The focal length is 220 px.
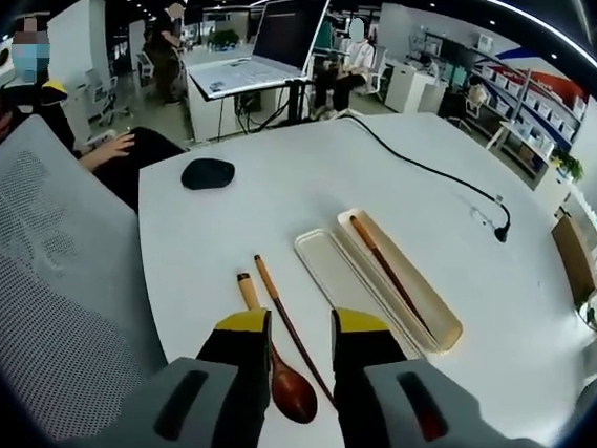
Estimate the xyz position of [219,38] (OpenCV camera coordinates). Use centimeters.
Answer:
(-102.6, -239.0, 199.2)

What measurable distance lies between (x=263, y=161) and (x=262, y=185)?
74 mm

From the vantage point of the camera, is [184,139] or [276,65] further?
[184,139]

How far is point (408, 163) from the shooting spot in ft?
1.559

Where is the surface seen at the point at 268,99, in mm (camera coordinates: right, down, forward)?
(-325, -1328, 2092)

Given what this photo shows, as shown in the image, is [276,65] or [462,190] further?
[276,65]

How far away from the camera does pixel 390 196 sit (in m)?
0.384

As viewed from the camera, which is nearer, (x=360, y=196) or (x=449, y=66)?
(x=360, y=196)

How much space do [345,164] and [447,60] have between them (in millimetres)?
4035

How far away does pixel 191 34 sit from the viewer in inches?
100.67

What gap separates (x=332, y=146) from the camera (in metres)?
0.483

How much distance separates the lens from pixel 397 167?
1.496ft

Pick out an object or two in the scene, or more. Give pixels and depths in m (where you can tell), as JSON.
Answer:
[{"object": "black cable", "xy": [422, 166]}, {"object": "black mouse", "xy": [207, 172], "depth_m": 0.350}, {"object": "dark brown wooden spoon", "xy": [279, 366], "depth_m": 0.191}, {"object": "open beige cutlery case", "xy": [369, 278], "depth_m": 0.272}, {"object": "thin dark chopstick", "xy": [291, 329], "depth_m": 0.223}]

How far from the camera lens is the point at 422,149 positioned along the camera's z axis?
1.769 feet

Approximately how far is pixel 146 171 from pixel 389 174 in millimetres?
517

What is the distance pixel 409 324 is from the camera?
0.750 feet

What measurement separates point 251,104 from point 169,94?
1723mm

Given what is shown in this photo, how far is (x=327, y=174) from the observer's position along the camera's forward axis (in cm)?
41.0
